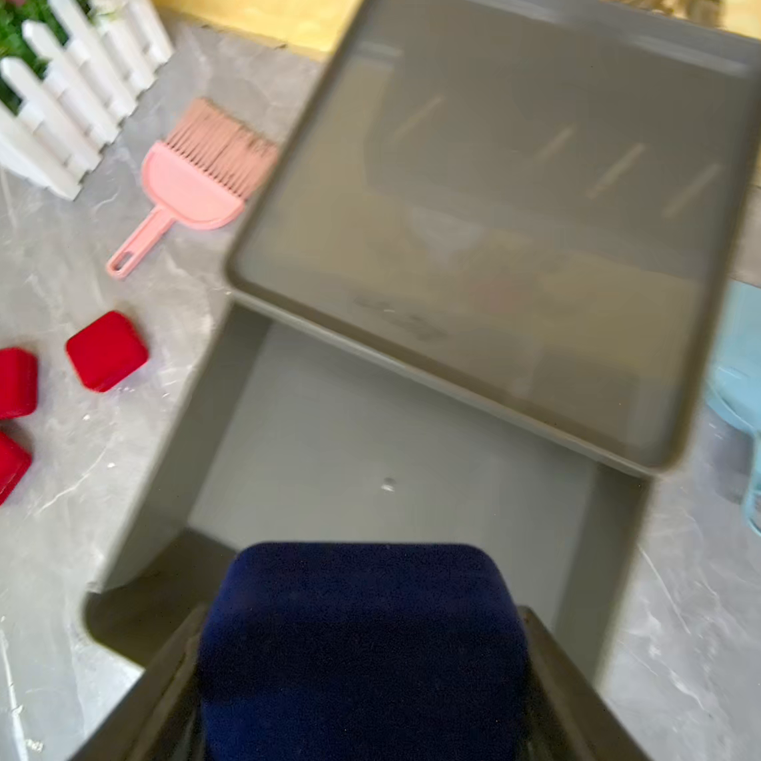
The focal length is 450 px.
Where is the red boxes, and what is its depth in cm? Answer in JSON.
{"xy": [0, 384], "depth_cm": 40.9}
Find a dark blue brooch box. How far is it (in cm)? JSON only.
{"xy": [360, 609], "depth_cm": 7.7}
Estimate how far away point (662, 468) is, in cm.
16.4
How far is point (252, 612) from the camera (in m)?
0.075
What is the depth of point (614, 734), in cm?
6.3
